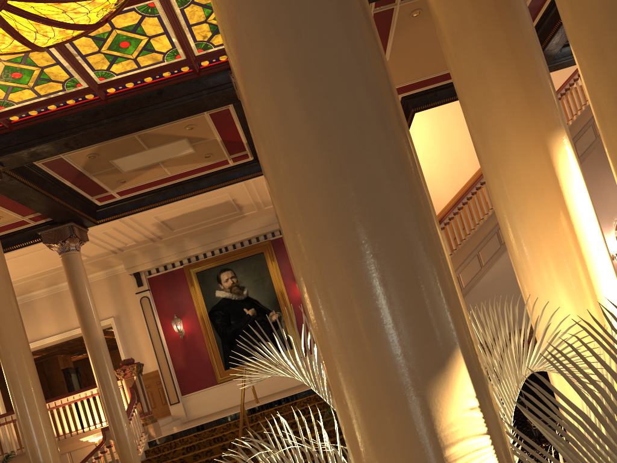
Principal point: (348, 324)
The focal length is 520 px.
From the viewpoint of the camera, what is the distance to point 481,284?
37.4ft

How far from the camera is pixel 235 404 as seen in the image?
14.5 metres

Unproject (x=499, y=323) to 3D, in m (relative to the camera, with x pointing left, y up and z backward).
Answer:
(-3.25, 0.03, -11.38)

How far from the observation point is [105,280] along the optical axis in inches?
585

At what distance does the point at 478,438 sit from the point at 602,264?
1188 mm

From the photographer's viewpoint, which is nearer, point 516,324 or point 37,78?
point 516,324

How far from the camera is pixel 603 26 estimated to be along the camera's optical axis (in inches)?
47.4

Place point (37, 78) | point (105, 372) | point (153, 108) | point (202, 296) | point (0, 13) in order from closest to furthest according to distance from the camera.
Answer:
point (0, 13) → point (37, 78) → point (153, 108) → point (105, 372) → point (202, 296)

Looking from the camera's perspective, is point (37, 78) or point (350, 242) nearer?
point (350, 242)

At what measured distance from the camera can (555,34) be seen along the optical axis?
333 inches

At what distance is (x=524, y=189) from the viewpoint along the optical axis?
1.96m

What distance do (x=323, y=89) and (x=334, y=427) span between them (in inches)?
348

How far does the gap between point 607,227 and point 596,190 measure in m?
1.14

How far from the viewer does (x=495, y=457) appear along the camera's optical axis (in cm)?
107

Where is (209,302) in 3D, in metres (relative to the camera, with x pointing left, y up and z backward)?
(3.92, 0.63, -14.67)

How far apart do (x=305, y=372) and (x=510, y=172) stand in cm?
109

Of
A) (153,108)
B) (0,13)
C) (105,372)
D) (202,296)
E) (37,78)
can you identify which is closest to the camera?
(0,13)

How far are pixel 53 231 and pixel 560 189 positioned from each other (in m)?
9.99

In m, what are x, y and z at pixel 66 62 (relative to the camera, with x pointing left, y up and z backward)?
(3.27, 2.99, -5.98)

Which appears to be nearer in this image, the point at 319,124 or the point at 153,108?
the point at 319,124

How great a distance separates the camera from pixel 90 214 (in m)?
9.91

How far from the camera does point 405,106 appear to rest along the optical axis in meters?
9.94

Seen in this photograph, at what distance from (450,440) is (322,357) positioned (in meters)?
0.33
